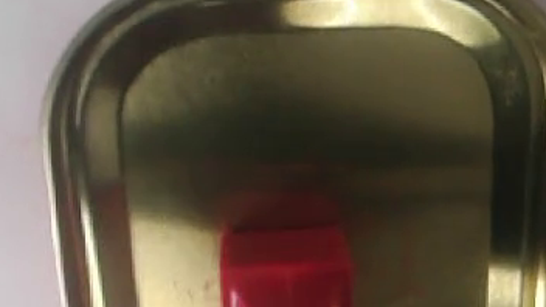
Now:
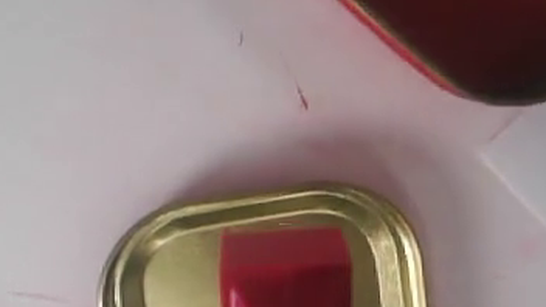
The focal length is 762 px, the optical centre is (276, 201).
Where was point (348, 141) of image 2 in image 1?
out of view
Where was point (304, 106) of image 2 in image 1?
out of view
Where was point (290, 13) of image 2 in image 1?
out of view
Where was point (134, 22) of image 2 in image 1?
out of view
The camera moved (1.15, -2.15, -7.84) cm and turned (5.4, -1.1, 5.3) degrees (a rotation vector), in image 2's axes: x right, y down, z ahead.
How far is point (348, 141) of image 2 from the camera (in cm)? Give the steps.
In image 1: out of view, so can't triangulate
Depth by eye ≈ 20.3 cm
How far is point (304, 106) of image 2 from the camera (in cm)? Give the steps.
In image 1: out of view, so can't triangulate
Depth by eye ≈ 20.0 cm
